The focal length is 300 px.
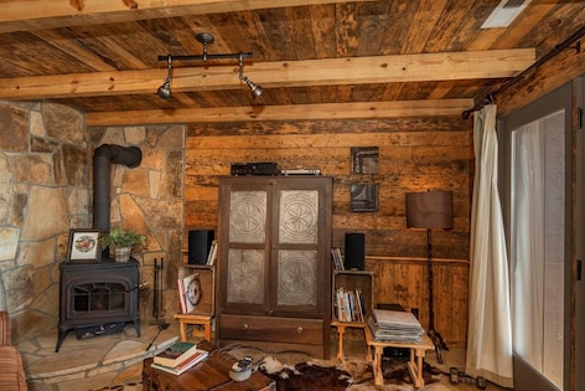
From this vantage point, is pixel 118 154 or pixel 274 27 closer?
pixel 274 27

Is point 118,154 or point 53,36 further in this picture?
point 118,154

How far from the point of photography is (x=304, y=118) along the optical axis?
3.18 m

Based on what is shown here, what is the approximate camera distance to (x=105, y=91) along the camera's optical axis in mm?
2460

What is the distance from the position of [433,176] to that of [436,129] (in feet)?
1.58

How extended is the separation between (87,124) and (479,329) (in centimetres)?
439

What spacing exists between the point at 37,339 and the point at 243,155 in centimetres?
263

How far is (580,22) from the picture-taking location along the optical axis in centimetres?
174

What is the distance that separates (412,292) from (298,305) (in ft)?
4.00

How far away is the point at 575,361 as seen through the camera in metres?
1.67

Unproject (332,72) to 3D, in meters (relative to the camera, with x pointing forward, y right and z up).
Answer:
(2.20, 0.29, 0.89)

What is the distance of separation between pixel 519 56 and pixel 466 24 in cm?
62

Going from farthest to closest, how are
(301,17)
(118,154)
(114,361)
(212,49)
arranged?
(118,154) → (114,361) → (212,49) → (301,17)

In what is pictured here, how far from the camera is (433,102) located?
297cm

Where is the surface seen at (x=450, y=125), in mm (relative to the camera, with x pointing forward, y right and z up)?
(3076, 1606, 704)

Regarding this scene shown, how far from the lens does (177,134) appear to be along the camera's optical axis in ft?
11.4

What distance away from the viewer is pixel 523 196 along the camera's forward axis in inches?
87.8

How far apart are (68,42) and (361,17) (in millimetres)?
1895

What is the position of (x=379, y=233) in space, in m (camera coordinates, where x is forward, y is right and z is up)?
(3.14, 0.91, -0.40)

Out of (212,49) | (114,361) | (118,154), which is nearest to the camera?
(212,49)

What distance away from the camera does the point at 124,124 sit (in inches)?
136

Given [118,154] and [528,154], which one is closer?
[528,154]

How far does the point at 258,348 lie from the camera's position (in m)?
2.85
